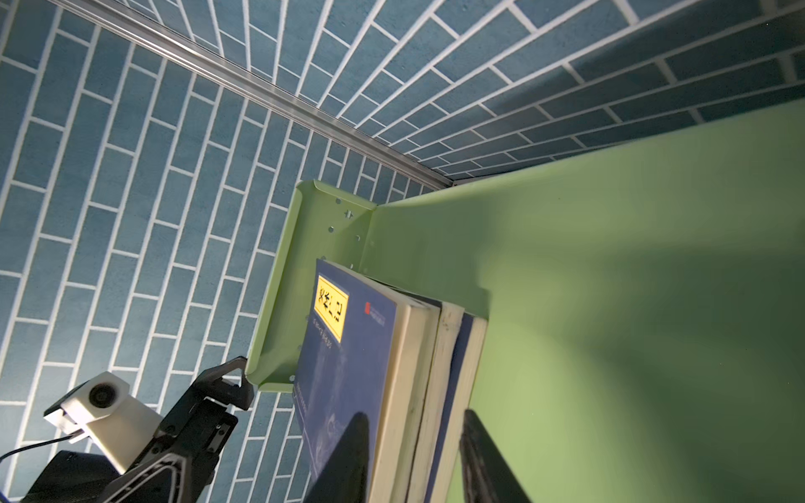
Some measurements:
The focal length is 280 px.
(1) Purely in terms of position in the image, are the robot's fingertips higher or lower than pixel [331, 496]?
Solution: higher
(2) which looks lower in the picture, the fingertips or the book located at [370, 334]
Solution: the fingertips
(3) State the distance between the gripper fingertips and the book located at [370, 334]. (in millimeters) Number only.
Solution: 62
